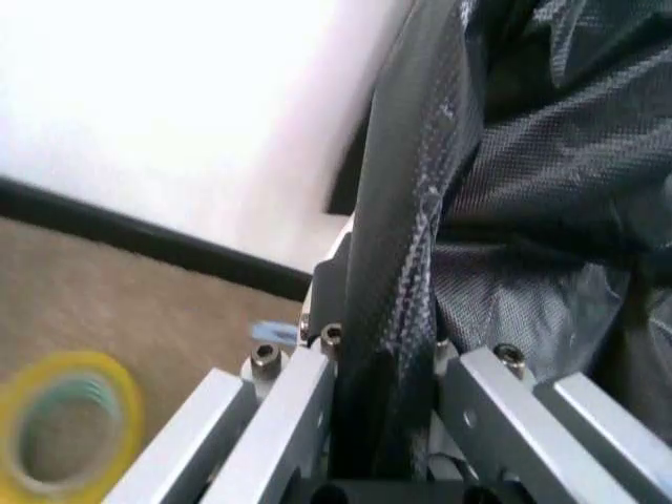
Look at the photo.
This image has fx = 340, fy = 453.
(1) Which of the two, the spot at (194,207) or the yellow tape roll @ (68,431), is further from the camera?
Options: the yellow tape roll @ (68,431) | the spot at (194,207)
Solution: the spot at (194,207)
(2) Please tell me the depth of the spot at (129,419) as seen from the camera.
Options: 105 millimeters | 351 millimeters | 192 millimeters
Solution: 351 millimeters
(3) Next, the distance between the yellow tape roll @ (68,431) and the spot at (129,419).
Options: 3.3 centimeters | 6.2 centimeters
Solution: 6.2 centimeters
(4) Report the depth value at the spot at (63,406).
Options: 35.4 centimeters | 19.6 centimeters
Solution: 35.4 centimeters
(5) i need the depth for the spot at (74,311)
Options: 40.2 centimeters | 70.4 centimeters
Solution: 40.2 centimeters
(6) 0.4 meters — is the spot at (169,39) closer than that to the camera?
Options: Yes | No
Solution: Yes
